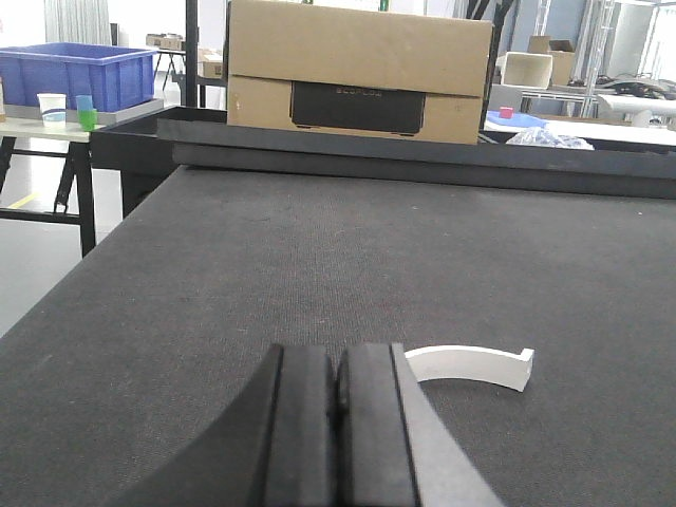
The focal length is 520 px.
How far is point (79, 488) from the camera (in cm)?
28.0
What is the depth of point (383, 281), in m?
0.551
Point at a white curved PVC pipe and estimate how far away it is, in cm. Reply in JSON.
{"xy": [445, 361], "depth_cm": 39.2}
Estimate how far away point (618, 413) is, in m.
0.375
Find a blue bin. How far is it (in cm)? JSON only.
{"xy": [113, 74], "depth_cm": 148.1}
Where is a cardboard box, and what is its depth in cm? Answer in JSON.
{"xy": [322, 69], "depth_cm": 91.8}
